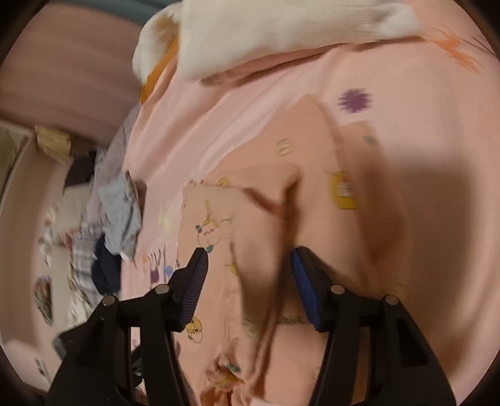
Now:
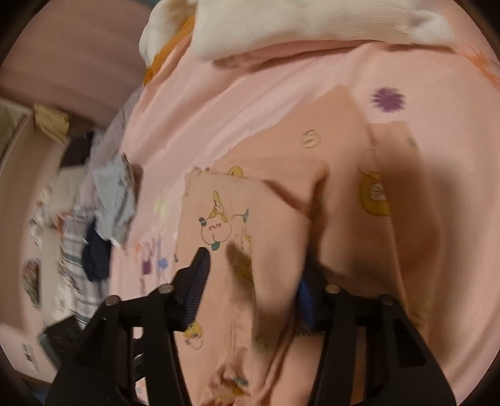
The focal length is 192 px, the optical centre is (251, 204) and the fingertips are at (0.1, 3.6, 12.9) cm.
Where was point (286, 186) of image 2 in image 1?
[262, 192]
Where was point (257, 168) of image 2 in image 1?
[241, 178]
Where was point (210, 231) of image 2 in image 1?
[205, 237]
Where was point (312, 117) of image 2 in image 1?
[285, 127]
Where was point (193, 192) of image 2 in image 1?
[189, 203]
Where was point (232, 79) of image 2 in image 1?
[220, 94]
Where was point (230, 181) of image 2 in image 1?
[218, 191]
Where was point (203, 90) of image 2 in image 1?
[194, 107]
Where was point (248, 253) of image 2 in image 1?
[235, 252]
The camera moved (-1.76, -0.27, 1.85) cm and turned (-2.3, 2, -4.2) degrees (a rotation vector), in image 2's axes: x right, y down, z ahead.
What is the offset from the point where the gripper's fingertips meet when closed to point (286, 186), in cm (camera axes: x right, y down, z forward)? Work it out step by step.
In image 1: (262, 192)
Lens distortion: small
Corrected for the turn = (262, 192) rotated by (2.3, -2, 4.2) degrees = (256, 185)
Disparity in x = 256 - 286 = -30 px
Pixels from centre = 256 - 251 = 5 px
Depth = (focal length * move right - pixels from centre * move ahead) / disparity = (192 * (-1.76) - 5 * 1.85) / (-30) = (-337.92 - 9.25) / (-30) = -347.17 / (-30) = 11.6 cm
Right of the camera = (x - centre x) * depth / focal length = (286 - 251) * 11.6 / 192 = 2.1 cm
Down from the camera = (y - centre y) * depth / focal length = (186 - 204) * 11.6 / 192 = -1.1 cm
From the fingertips = (right, down, depth) - fingertips = (2.1, -1.1, 11.6) - (0.1, 3.6, 12.9) = (2.0, -4.7, -1.3) cm
If I closed now, would that point be between the fingertips? no
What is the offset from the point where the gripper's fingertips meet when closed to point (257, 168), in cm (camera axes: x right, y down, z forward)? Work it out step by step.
In image 1: (241, 178)
Lens distortion: small
Corrected for the turn = (241, 178) rotated by (2.3, -2, 4.2) degrees = (236, 169)
Disparity in x = 236 - 257 = -21 px
Pixels from centre = 236 - 251 = -15 px
Depth = (focal length * move right - pixels from centre * move ahead) / disparity = (192 * (-1.76) - (-15) * 1.85) / (-21) = (-337.92 - (-27.75)) / (-21) = -310.17 / (-21) = 14.8 cm
Right of the camera = (x - centre x) * depth / focal length = (257 - 251) * 14.8 / 192 = 0.5 cm
Down from the camera = (y - centre y) * depth / focal length = (168 - 204) * 14.8 / 192 = -2.8 cm
From the fingertips = (right, down, depth) - fingertips = (0.5, -2.8, 14.8) - (0.1, 3.6, 12.9) = (0.4, -6.4, 1.9) cm
If I closed now, would that point be between the fingertips? no
